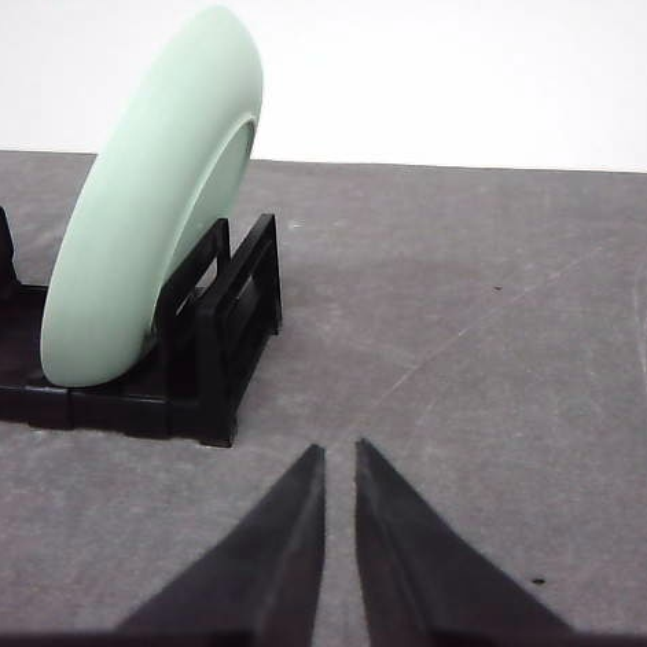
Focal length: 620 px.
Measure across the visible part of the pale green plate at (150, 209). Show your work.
Physical size ≈ 17.6 cm
Edges: (46, 379), (250, 36)
Apparent size = √((250 − 46)² + (379 − 36)²) = 399 px
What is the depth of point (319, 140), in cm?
70.9
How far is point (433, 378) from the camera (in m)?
0.358
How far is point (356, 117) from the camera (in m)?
0.692
